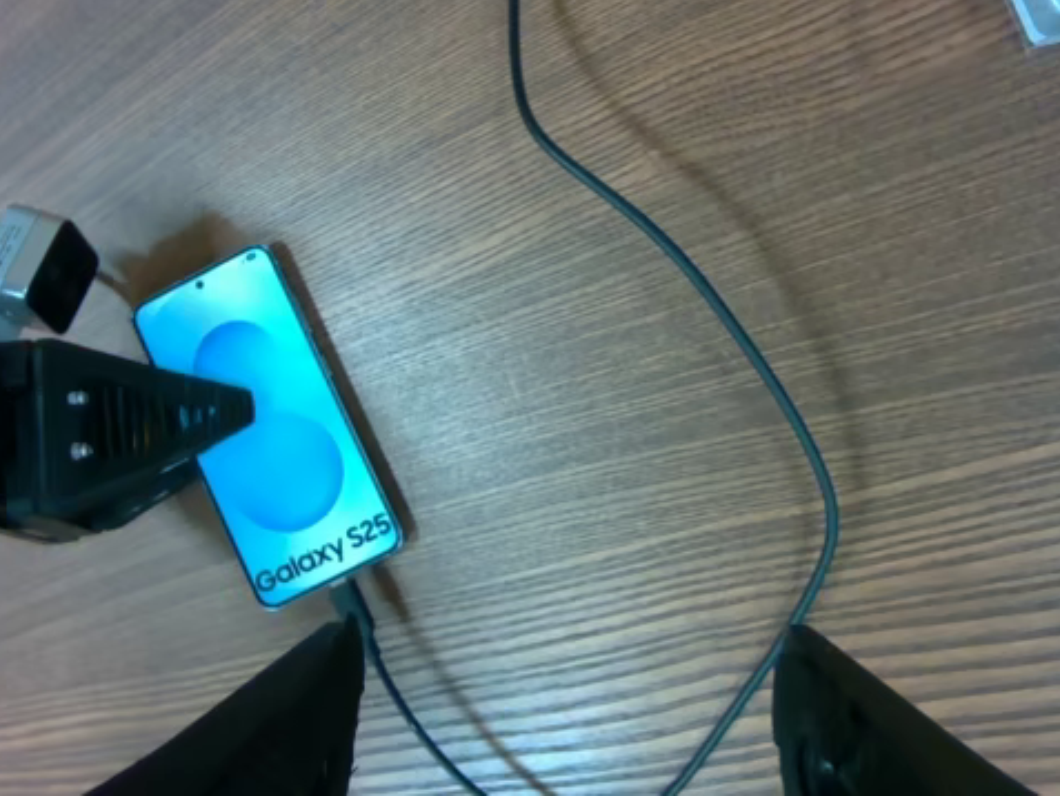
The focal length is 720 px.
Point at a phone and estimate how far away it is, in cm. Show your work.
Pixel: (296, 492)
Edges: (200, 275), (335, 577)
Apparent span = √((335 - 200)² + (577 - 275)²) = 331 px
Physical span ≈ 14.1 cm
Distance from the camera = focal length · physical span / apparent span = 720 · 14.1 / 331 = 30.7 cm
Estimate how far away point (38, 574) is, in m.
0.40
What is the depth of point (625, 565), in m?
0.27
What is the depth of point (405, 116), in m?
0.28
